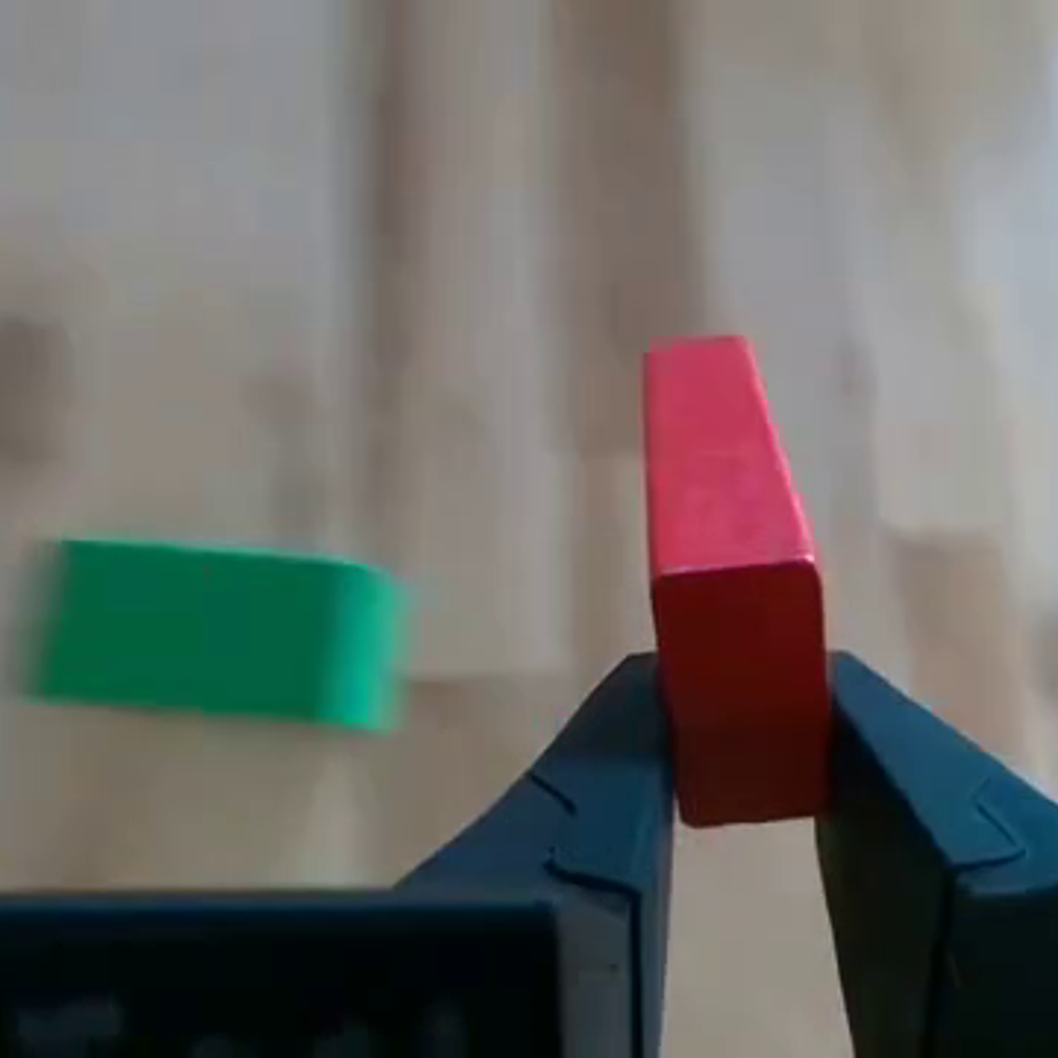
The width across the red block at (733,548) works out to 14 millimetres.
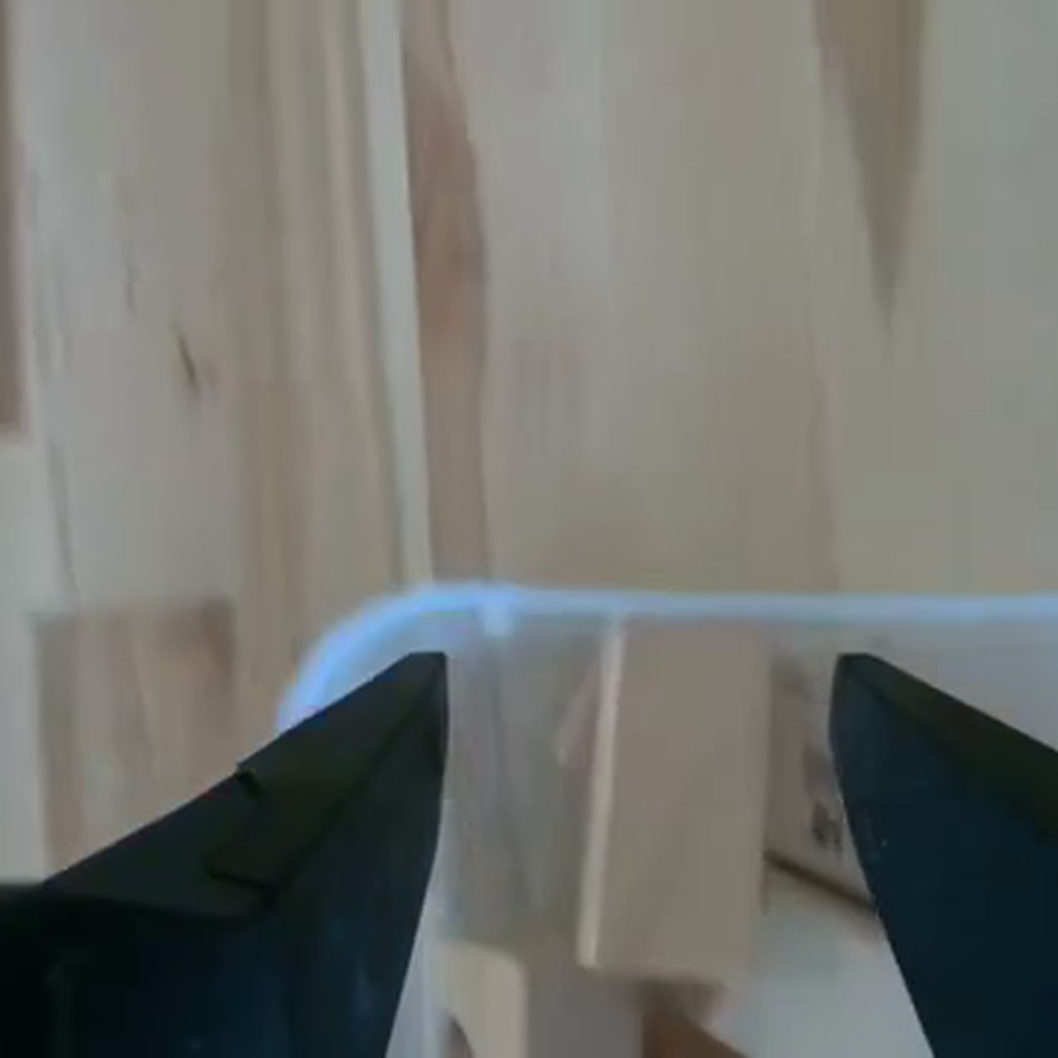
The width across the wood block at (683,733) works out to 29 millimetres.
